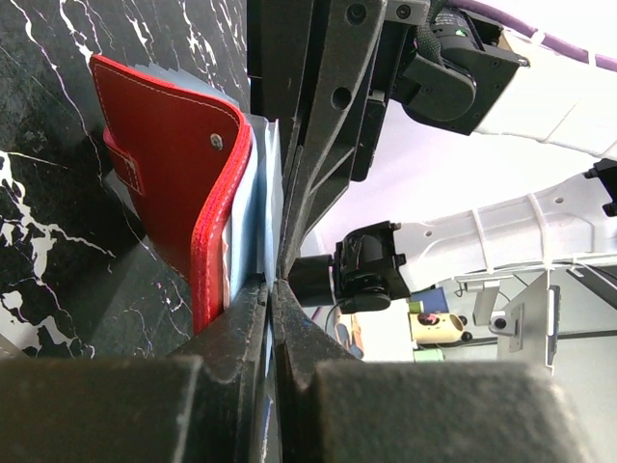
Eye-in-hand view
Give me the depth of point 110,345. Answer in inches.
7.7 inches
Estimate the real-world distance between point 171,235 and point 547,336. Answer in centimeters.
75.6 centimeters
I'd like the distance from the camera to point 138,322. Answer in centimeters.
22.1 centimeters
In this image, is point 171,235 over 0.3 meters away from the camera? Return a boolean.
false
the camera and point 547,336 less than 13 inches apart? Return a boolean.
false
